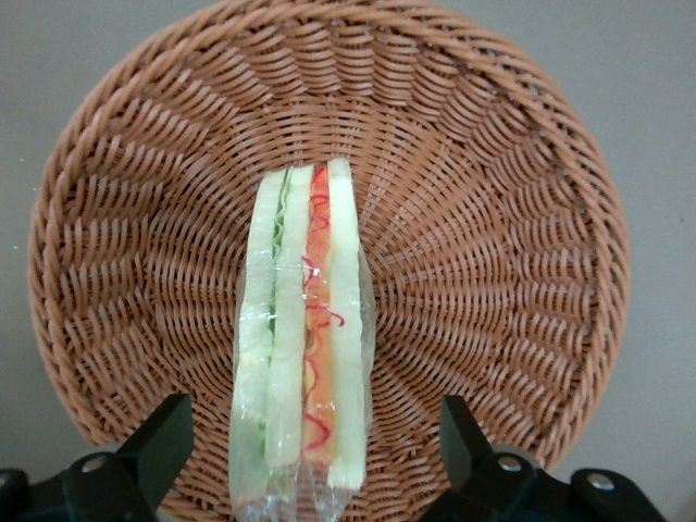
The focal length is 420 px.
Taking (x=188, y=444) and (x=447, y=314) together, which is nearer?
(x=188, y=444)

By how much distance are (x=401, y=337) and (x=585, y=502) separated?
166 millimetres

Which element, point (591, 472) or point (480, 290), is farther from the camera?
point (480, 290)

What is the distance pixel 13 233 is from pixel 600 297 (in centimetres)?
32.7

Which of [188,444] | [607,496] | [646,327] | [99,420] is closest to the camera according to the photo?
[607,496]

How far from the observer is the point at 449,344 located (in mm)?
254

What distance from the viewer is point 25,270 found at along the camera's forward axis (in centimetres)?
25.6

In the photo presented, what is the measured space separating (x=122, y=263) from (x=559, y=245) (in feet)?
0.774

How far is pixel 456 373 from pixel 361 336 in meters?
0.116

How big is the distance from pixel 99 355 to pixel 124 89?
138 millimetres

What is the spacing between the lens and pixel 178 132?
217 millimetres

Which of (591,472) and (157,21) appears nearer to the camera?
(591,472)

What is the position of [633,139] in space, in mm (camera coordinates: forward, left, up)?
(242, -163, 73)

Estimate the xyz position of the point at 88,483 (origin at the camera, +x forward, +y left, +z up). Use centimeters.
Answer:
(9.7, 6.1, -5.0)

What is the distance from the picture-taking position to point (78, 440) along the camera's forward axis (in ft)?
0.924

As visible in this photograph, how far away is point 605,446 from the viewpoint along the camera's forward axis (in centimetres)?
28.5

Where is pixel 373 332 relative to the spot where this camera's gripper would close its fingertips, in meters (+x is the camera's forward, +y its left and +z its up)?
(0.029, -0.022, 0.022)

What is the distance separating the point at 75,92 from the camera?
0.234m

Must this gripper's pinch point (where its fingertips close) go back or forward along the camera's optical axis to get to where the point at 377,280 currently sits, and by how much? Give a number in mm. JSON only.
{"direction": "forward", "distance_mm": 82}

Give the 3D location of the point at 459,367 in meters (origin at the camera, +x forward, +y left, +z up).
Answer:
(0.257, -0.066, -0.061)

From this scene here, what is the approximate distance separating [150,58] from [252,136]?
6.3 cm

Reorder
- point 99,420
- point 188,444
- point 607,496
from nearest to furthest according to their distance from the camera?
point 607,496, point 188,444, point 99,420

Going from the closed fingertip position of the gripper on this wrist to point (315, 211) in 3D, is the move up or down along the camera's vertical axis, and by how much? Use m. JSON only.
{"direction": "up", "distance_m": 0.078}

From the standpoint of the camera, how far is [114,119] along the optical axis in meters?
0.191

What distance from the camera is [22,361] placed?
0.269 m

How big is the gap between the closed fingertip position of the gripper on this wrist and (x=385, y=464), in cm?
12.6

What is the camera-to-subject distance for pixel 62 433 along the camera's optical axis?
28.1 cm
